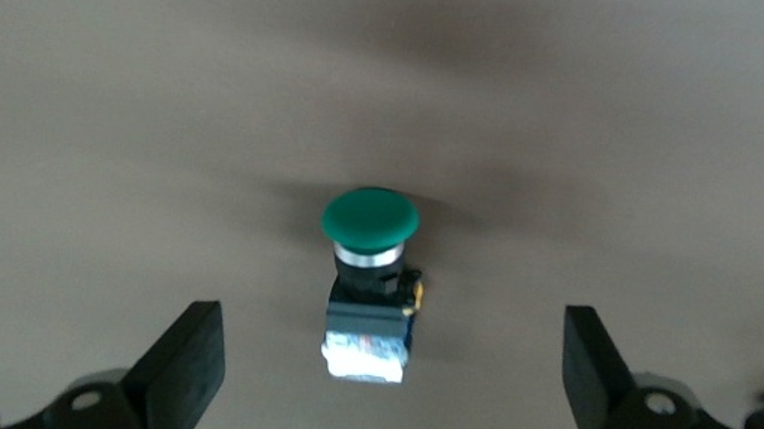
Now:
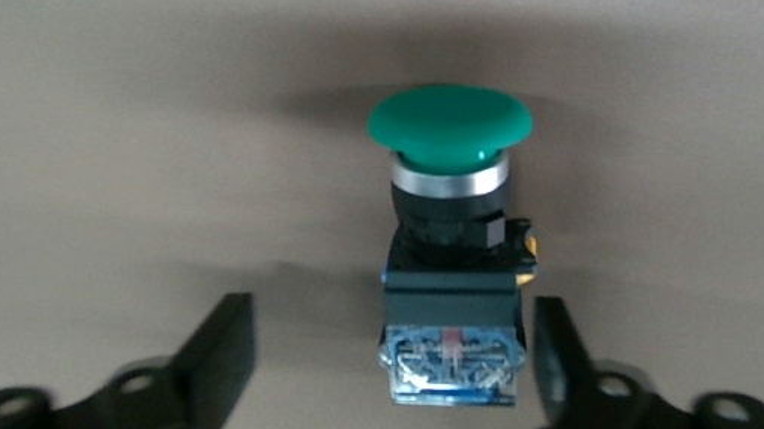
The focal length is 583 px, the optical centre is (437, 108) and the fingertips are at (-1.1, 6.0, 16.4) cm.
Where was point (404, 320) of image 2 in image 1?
[338, 329]
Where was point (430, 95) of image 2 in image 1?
[359, 201]
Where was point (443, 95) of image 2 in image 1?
[368, 200]
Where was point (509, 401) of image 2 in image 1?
[401, 381]
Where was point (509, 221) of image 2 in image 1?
[408, 271]
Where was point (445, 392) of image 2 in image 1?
[361, 373]
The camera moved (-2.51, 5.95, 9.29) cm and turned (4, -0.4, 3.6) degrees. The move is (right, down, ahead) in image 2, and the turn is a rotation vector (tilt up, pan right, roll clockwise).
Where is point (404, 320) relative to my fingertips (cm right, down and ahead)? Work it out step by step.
In image 1: (338, 329)
Lens distortion: small
Without the rotation = (338, 329) rotated by (-4, 0.4, -3.6) degrees = (355, 383)
Shift in y = 383 − 320 = 63 px
Pixels from centre = 383 − 108 = 275 px
Depth = (focal length × move down − pixels from centre × move ahead) / shift = (583 × 5.95 − 275 × 9.29) / 63 = (3468.85 − 2554.75) / 63 = 914.1 / 63 = 14.5 cm
Right of the camera = (x − centre x) × depth / focal length = (404 − 437) × 14.5 / 583 = -0.8 cm
Down from the camera = (y − centre y) × depth / focal length = (320 − 108) × 14.5 / 583 = 5.3 cm
Offset = (right, down, depth) − fingertips = (-0.8, 5.3, 14.5) − (-1.1, 6.0, 16.4) = (0.3, -0.7, -1.9) cm
Is that point where the fingertips would close? yes
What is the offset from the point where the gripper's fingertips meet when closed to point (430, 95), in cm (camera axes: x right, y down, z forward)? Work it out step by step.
In image 1: (359, 201)
Lens distortion: small
Without the rotation = (359, 201) rotated by (-4, 0.4, -3.6) degrees = (369, 248)
Shift in y = 248 − 95 = 153 px
Pixels from centre = 248 − 108 = 140 px
Depth = (focal length × move down − pixels from centre × move ahead) / shift = (583 × 5.95 − 140 × 9.29) / 153 = (3468.85 − 1300.6) / 153 = 2168.25 / 153 = 14.2 cm
Right of the camera = (x − centre x) × depth / focal length = (430 − 437) × 14.2 / 583 = -0.2 cm
Down from the camera = (y − centre y) × depth / focal length = (95 − 108) × 14.2 / 583 = -0.3 cm
Offset = (right, down, depth) − fingertips = (-0.2, -0.3, 14.2) − (-1.1, 6.0, 16.4) = (0.9, -6.3, -2.2) cm
Is that point where the fingertips would close? no
